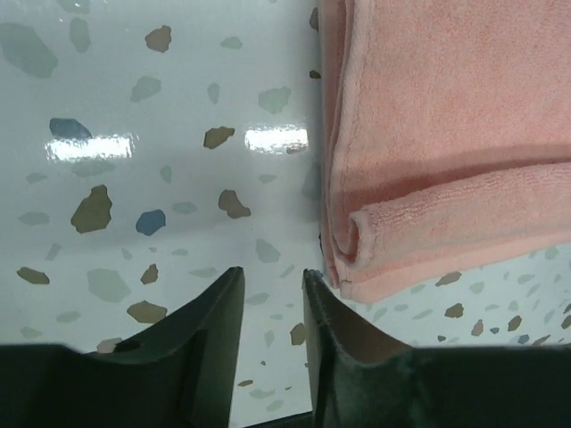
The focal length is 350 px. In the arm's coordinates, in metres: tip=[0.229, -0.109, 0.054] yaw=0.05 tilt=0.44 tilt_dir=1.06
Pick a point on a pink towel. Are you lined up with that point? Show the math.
Pink towel: pixel (447, 93)
Where the gripper would land: (254, 226)
Error right in the image: about 0.089 m
Error up in the image: about 0.069 m
Image right, in the arm's axes = (cos(yaw), sin(yaw)) = (cos(0.05), sin(0.05)) = (0.999, 0.050)
Image up, in the arm's axes = (-sin(yaw), cos(yaw)) = (-0.050, 0.999)
Move = error right * image right + error up * image up = 0.089 * (0.999, 0.050) + 0.069 * (-0.050, 0.999) = (0.085, 0.073) m
Goal = tip + move = (0.229, -0.109) + (0.085, 0.073) = (0.314, -0.036) m
Length of the move = sqrt(0.085^2 + 0.073^2) = 0.112 m
Lined up (within 0.02 m)? 0.112 >= 0.02, so no
